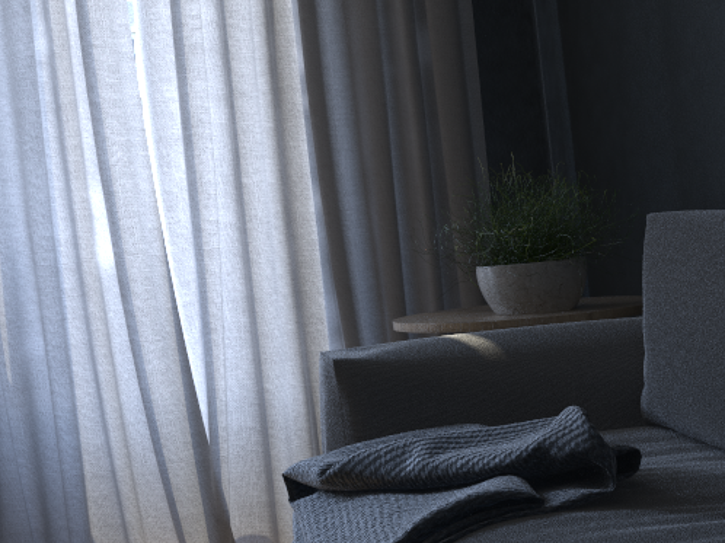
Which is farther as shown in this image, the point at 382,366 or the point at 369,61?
the point at 369,61

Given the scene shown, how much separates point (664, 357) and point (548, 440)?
42cm

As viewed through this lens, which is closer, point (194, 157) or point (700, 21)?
point (700, 21)

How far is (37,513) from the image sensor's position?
11.0 ft

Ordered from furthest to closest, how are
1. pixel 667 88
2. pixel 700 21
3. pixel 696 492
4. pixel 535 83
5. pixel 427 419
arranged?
pixel 535 83, pixel 667 88, pixel 700 21, pixel 427 419, pixel 696 492

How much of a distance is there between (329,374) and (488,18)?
1730mm

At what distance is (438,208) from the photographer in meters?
3.63

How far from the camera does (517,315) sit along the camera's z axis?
9.20 ft

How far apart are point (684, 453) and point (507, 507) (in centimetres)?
48

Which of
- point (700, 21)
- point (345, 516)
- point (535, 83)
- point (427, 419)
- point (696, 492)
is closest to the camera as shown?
point (696, 492)

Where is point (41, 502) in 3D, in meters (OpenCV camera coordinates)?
(-0.84, 0.61, 3.38)

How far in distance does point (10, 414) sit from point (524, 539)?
2.05 metres

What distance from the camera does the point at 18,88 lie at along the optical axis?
11.0ft

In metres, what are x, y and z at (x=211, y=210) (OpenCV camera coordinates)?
(-0.41, -0.16, 3.46)

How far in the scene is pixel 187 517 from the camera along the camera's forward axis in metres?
3.42

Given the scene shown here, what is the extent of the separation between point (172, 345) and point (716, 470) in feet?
6.03

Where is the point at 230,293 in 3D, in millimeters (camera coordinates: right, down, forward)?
(-360, 60, 3524)

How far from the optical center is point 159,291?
11.3ft

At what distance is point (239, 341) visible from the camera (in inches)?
139

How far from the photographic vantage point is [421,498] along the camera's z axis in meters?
1.95

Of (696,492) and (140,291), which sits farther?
(140,291)

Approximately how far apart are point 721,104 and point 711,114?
55mm

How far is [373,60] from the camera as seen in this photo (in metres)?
3.53
